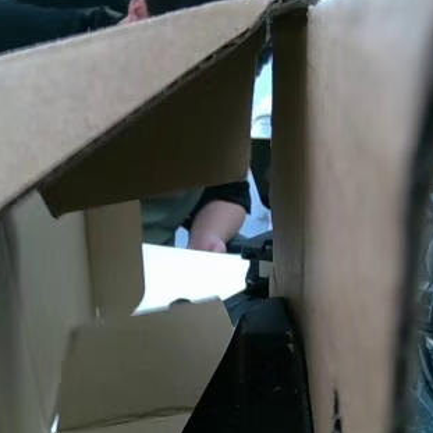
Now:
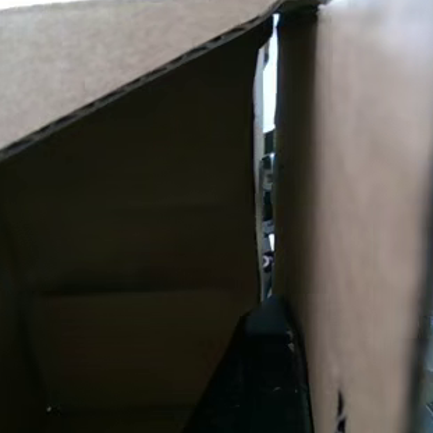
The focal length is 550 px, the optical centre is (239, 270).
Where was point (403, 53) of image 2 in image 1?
moved
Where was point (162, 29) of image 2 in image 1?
moved
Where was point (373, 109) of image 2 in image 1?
moved
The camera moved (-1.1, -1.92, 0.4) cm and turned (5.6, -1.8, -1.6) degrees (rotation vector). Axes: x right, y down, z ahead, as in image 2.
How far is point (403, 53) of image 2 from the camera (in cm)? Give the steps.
Match in image 1: it moved, so can't triangulate
Depth by eye ≈ 6.9 cm
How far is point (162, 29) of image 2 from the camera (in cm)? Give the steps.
Match in image 1: it moved, so can't triangulate
Depth by eye ≈ 6.1 cm
